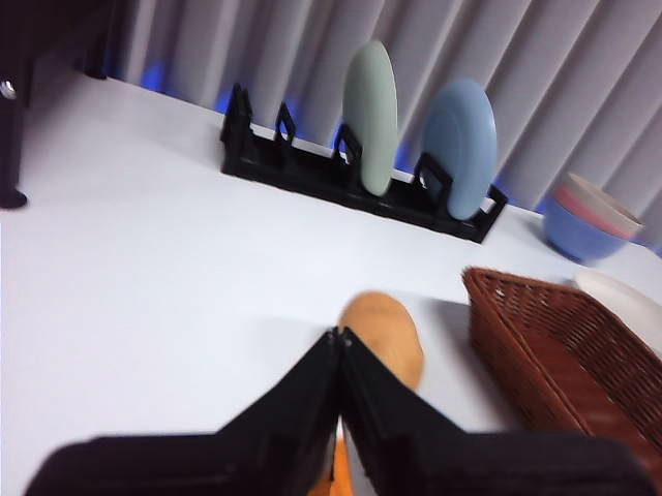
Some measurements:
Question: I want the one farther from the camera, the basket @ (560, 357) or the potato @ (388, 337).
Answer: basket

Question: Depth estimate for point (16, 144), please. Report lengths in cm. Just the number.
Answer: 35.2

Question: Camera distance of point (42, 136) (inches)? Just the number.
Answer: 18.5

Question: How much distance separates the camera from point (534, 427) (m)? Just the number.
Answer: 0.365

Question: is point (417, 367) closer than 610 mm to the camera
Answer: Yes.

